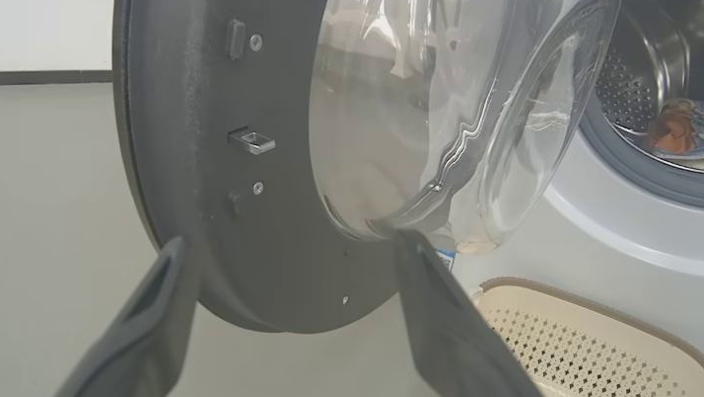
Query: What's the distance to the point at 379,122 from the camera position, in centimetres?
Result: Roughly 26.9 centimeters from the viewpoint.
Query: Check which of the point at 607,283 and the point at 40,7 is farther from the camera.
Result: the point at 40,7
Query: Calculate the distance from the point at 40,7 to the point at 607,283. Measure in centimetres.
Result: Roughly 155.3 centimeters.
